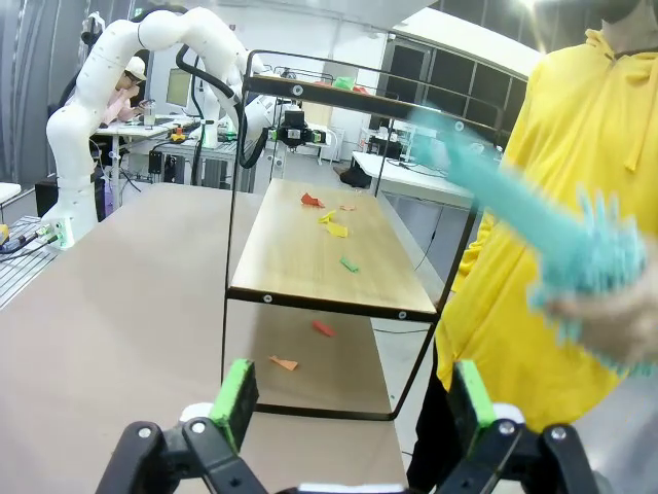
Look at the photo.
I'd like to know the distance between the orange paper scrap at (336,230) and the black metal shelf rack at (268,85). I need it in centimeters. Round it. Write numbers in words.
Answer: Twenty-seven centimetres
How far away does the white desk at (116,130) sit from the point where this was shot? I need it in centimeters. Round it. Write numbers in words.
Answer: Two hundred twenty-two centimetres
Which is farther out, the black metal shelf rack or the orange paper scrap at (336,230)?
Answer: The orange paper scrap
